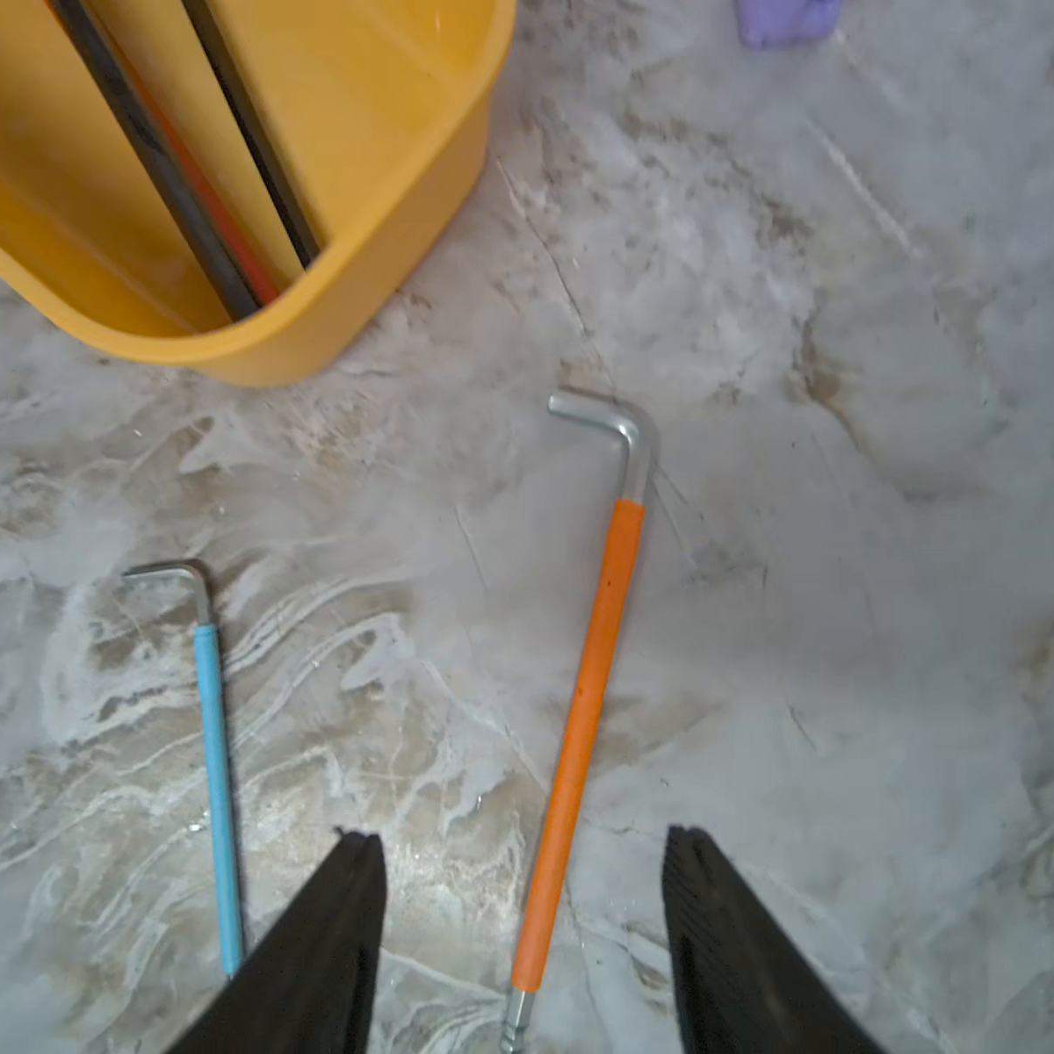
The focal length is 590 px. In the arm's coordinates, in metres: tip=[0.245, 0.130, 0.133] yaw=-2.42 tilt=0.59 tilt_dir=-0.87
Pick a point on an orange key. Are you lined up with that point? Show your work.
Orange key: pixel (586, 703)
Spot straight below the gripper: (526, 721)
Error right in the image ≈ 0.020 m
Error up in the image ≈ 0.008 m
Image right, in the arm's axes = (cos(yaw), sin(yaw)) = (cos(-2.42), sin(-2.42)) = (-0.751, -0.661)
Image up, in the arm's axes = (-sin(yaw), cos(yaw)) = (0.661, -0.751)
Move = error right × image right + error up × image up = 0.020 × (-0.751, -0.661) + 0.008 × (0.661, -0.751) = (-0.010, -0.019) m
Goal = tip + move = (0.245, 0.130) + (-0.010, -0.019) = (0.235, 0.111) m
Length of the move = √((-0.010)² + (-0.019)²) = 0.021 m
Lined up (within 0.02 m)? 0.021 ≥ 0.02, so no
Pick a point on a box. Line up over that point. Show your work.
Box: pixel (391, 209)
Spot straight below the gripper: (526, 721)
Error right in the image ≈ -0.038 m
Error up in the image ≈ 0.134 m
Image right, in the arm's axes = (cos(yaw), sin(yaw)) = (cos(-2.42), sin(-2.42)) = (-0.751, -0.661)
Image up, in the arm's axes = (-sin(yaw), cos(yaw)) = (0.661, -0.751)
Move = error right × image right + error up × image up = -0.038 × (-0.751, -0.661) + 0.134 × (0.661, -0.751) = (0.117, -0.076) m
Goal = tip + move = (0.245, 0.130) + (0.117, -0.076) = (0.362, 0.054) m
Length of the move = √(0.117² + (-0.076)²) = 0.140 m
Lined up before the move (within 0.02 m)? 0.140 ≥ 0.02, so no
